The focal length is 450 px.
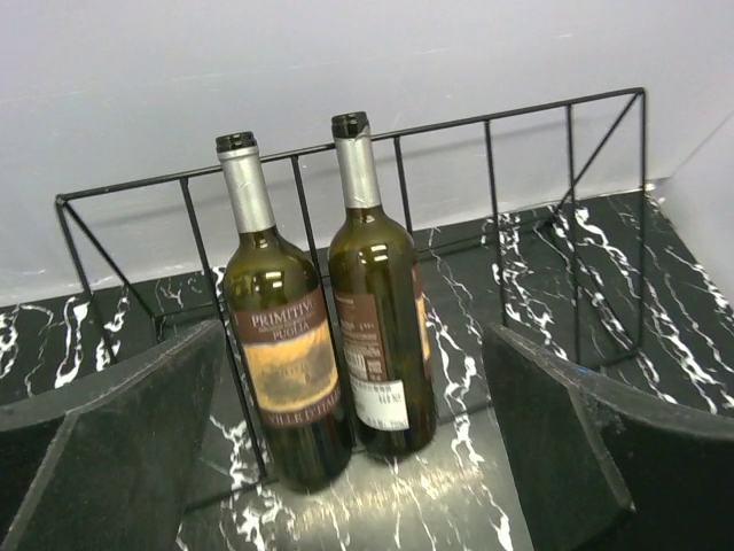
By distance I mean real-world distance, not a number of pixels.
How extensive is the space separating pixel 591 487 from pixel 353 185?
0.919 feet

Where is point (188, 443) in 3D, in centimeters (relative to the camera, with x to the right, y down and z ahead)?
(-4.3, 4.1, 11.2)

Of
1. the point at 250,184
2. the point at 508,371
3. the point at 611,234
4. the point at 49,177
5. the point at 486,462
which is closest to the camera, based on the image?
the point at 508,371

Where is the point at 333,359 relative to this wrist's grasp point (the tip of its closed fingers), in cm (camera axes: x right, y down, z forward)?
(-1.9, 4.8, 22.3)

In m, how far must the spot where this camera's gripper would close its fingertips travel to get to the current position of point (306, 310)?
0.19

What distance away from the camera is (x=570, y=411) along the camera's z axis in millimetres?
99

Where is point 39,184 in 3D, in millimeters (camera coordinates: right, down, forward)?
(-274, -82, 381)

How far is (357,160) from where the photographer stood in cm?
33.5

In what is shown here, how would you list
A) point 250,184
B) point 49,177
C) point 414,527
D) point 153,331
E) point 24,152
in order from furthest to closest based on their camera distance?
point 153,331, point 414,527, point 49,177, point 24,152, point 250,184

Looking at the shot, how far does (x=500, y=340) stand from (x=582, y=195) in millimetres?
576

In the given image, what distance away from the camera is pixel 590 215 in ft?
2.00

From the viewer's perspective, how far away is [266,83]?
35.9 cm

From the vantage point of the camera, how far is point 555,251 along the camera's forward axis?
57.6cm

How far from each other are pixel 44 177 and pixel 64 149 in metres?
0.04

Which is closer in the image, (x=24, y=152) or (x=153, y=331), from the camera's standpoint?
(x=24, y=152)

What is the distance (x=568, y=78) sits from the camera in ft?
1.44

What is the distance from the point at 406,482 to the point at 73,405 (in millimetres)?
398

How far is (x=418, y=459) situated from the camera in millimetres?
439

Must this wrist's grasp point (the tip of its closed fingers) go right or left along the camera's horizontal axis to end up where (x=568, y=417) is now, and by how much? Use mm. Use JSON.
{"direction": "right", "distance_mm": 49}

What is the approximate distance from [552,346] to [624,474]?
463mm

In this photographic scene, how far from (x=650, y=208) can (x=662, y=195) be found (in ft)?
0.15

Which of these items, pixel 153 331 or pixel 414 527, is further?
pixel 153 331

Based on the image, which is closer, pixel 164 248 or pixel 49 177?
pixel 49 177

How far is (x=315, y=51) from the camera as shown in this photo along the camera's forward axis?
34.8 centimetres

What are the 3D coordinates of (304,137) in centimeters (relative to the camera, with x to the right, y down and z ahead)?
(-5.0, -13.2, 41.7)

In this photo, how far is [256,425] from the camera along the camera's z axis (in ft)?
1.45

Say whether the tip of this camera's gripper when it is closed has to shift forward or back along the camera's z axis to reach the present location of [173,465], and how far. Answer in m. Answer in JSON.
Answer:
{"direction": "back", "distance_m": 0.048}
